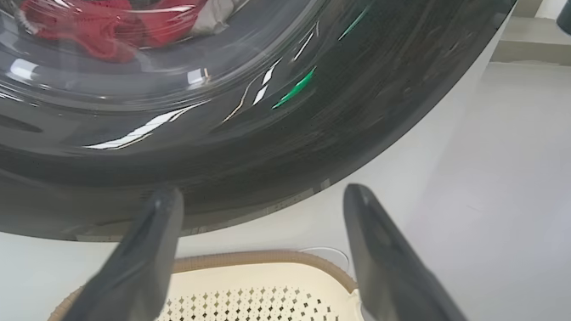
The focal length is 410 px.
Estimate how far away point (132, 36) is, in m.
0.327
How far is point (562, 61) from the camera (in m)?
1.366
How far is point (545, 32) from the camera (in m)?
1.378
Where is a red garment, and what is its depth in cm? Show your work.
Position in the image: (113, 28)
Opposite edges: (24, 25), (197, 14)
Span in the image = sqrt((197 - 24)**2 + (25 - 14)**2) = 173 px
Physical span ~ 13.2 cm
Distance from the camera = focal length * physical span / span in the image = 410 * 13.2 / 173 = 31.3 cm
